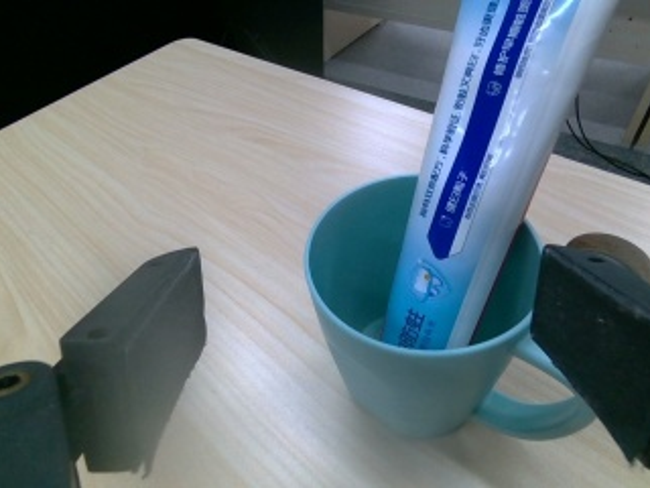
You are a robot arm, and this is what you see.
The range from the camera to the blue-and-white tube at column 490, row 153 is 146 millimeters.
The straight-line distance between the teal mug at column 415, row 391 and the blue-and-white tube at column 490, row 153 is 87 millimeters.
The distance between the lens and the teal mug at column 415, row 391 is 157 millimeters.
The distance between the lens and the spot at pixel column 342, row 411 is 227 millimeters.
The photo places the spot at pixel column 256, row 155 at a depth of 386 millimeters.
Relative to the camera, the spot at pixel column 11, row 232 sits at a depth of 357 millimeters.
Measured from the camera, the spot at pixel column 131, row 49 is 1209 millimeters away.
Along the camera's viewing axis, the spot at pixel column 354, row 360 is 162 millimeters out.
